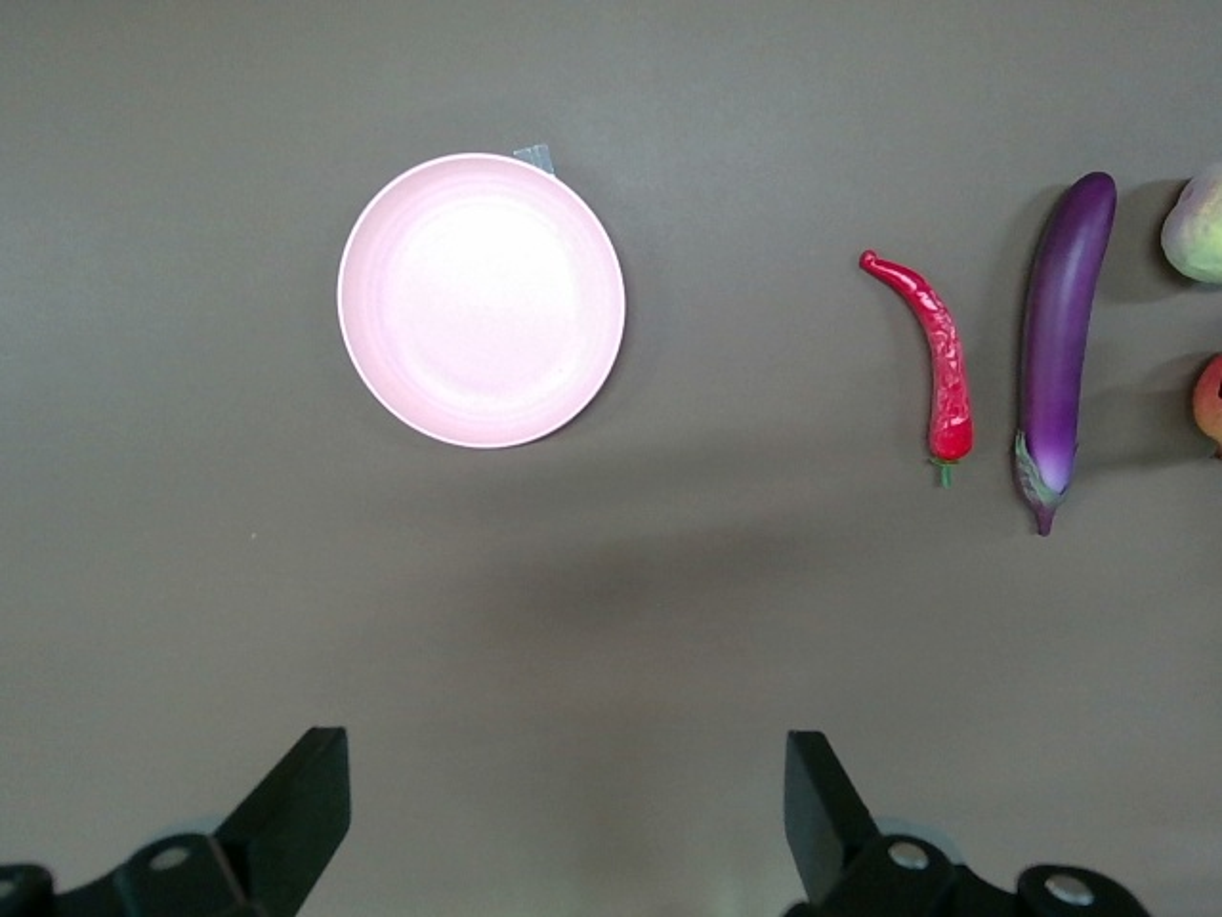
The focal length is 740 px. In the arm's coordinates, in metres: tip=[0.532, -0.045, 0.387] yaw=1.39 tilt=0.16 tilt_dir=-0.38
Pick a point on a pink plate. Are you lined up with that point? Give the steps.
Pink plate: at (482, 281)
Going straight down, the gripper lands at: (619, 421)
Error right in the image ~ -0.094 m
Error up in the image ~ 0.101 m
Image right, in the arm's axes = (cos(yaw), sin(yaw)) = (cos(1.39), sin(1.39)) = (0.180, 0.984)
Image up, in the arm's axes = (-sin(yaw), cos(yaw)) = (-0.984, 0.180)
Move = error right * image right + error up * image up = -0.094 * (0.180, 0.984) + 0.101 * (-0.984, 0.180) = (-0.116, -0.074) m
Goal = tip + move = (0.532, -0.045) + (-0.116, -0.074) = (0.416, -0.119) m
Distance to move = sqrt((-0.116)**2 + (-0.074)**2) = 0.138 m
Lined up (within 0.02 m)? 0.138 >= 0.02, so no
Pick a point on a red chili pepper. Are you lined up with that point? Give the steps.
Red chili pepper: at (951, 405)
Going straight down, the gripper lands at: (619, 421)
Error right in the image ~ 0.236 m
Error up in the image ~ 0.011 m
Image right, in the arm's axes = (cos(yaw), sin(yaw)) = (cos(1.39), sin(1.39)) = (0.180, 0.984)
Image up, in the arm's axes = (-sin(yaw), cos(yaw)) = (-0.984, 0.180)
Move = error right * image right + error up * image up = 0.236 * (0.180, 0.984) + 0.011 * (-0.984, 0.180) = (0.032, 0.234) m
Goal = tip + move = (0.532, -0.045) + (0.032, 0.234) = (0.564, 0.189) m
Distance to move = sqrt(0.032**2 + 0.234**2) = 0.236 m
Lined up (within 0.02 m)? 0.236 >= 0.02, so no
